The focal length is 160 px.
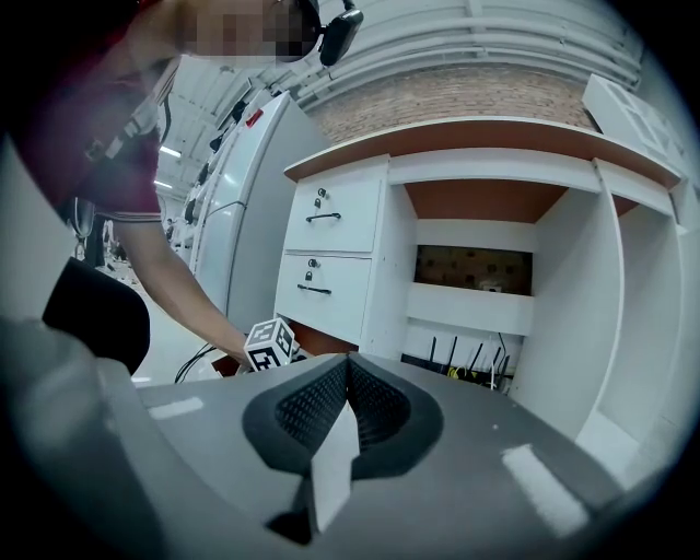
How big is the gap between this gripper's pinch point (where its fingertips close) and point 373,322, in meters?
0.269

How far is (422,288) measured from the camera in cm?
66.6

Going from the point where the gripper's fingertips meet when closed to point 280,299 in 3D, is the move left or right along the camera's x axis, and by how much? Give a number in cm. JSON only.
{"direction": "left", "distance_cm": 21.3}

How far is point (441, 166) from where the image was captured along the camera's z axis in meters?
0.296

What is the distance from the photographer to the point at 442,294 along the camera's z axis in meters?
0.625

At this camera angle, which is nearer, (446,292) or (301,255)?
(301,255)

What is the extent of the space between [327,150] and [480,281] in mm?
802

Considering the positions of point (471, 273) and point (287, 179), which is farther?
point (287, 179)

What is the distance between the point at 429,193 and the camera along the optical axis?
483 mm

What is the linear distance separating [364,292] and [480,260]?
661 mm

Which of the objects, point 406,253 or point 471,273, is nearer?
point 406,253

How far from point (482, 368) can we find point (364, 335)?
2.023ft

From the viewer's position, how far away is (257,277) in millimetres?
786

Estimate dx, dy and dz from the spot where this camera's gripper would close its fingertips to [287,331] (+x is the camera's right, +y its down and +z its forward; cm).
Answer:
(-11.9, 5.6, 20.2)

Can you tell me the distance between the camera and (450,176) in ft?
0.945

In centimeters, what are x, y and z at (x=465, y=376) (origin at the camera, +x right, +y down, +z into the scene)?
(48.7, 42.2, 55.8)

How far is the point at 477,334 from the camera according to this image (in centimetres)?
57.2

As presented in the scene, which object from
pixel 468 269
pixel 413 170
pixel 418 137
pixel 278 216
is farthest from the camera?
pixel 278 216

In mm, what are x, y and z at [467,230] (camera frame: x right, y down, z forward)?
(488, -196, 595)

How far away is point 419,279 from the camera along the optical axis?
0.794 m

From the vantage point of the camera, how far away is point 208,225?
2.697 feet

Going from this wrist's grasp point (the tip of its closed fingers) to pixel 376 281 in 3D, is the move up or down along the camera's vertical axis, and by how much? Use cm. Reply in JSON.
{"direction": "up", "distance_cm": 4.4}

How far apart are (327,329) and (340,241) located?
218mm

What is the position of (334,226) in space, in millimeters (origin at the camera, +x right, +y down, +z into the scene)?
(-41, -127, 406)

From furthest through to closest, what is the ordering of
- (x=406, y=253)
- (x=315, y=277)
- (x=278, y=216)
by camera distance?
1. (x=278, y=216)
2. (x=406, y=253)
3. (x=315, y=277)

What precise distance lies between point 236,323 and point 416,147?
37.64 inches

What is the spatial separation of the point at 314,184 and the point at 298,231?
157 millimetres
